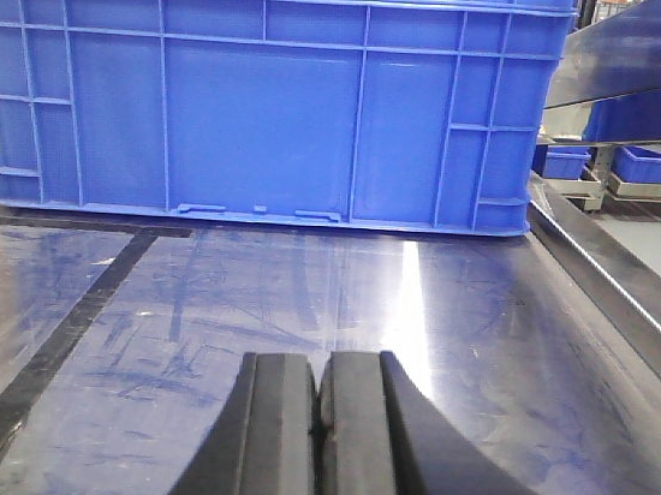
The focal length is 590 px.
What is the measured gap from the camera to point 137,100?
0.420m

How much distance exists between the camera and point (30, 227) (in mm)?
428

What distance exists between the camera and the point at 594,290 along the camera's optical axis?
1.237 ft

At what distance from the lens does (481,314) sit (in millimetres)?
355

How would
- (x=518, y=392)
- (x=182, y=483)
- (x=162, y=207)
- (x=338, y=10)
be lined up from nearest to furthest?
(x=182, y=483)
(x=518, y=392)
(x=338, y=10)
(x=162, y=207)

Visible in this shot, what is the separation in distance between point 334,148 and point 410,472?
36.6 cm

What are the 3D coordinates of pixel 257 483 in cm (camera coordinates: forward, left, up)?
(7.8, 0.9, -3.1)

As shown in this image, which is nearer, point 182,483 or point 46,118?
point 182,483

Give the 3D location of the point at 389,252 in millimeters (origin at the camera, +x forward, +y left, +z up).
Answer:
(430, -43, -4)

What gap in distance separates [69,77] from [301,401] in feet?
1.280

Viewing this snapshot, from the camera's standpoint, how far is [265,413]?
94 mm

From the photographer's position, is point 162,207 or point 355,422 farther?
point 162,207

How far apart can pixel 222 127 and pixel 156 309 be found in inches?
6.05

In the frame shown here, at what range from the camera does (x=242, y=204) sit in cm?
45.0

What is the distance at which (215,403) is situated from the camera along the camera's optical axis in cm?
26.1

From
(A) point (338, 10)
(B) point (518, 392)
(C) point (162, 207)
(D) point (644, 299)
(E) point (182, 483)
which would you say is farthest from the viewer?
(C) point (162, 207)

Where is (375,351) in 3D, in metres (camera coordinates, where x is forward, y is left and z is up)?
(0.305, -0.023, -0.053)

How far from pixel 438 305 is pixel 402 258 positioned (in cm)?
6.9

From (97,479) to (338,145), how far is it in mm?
280

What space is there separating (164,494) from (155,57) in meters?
0.299

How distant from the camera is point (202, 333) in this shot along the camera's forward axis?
31.3cm

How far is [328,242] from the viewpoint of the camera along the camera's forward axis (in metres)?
0.440

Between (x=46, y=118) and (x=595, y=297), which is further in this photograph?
(x=46, y=118)
